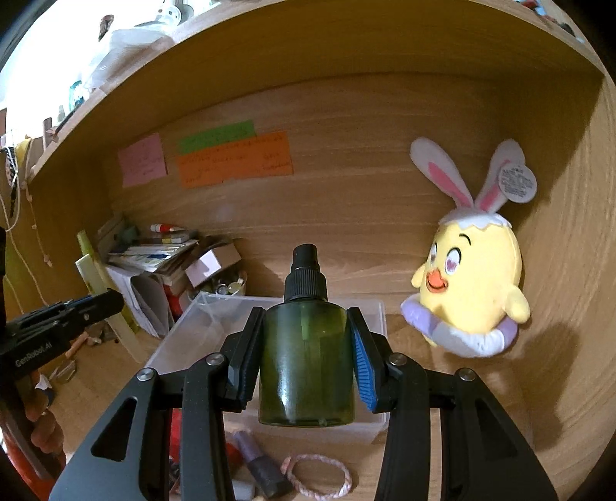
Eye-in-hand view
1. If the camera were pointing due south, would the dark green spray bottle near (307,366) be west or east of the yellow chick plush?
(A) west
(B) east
B
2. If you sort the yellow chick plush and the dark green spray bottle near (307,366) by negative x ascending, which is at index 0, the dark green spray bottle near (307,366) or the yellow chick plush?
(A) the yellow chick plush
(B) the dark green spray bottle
A
